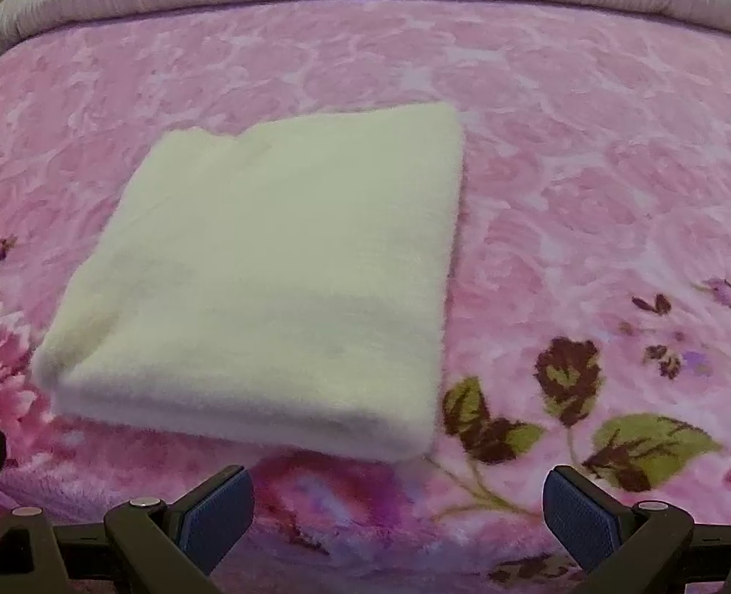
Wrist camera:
Check the photo: how much farther is the surface at column 549, row 20 than the surface at column 341, row 414?
a: 0.551 m
b: 1.199 m
c: 2.608 m
-> a
Can you tell me whether the surface at column 389, row 198 or the surface at column 220, row 348 is closer to the camera?
a: the surface at column 389, row 198
b: the surface at column 220, row 348
-> b
I'd like to know the distance between the surface at column 4, row 306 and the surface at column 341, row 414.
a: 0.307 m
b: 0.623 m
-> a
distance from the surface at column 259, row 422 to the surface at column 549, row 20?
a: 2.659 m
b: 0.824 m
c: 1.480 m
-> b
For this image, is the surface at column 561, row 285 less than 0.87 m away from the camera?
a: Yes
b: No
-> a
Depth check: is the surface at column 259, row 422 in front of the surface at column 4, row 306 from the camera's point of view?
a: No
b: Yes
-> b
What is the distance between the surface at column 561, row 285 and the surface at column 220, row 348, measured point to point?
a: 0.435 m
b: 0.223 m
-> b
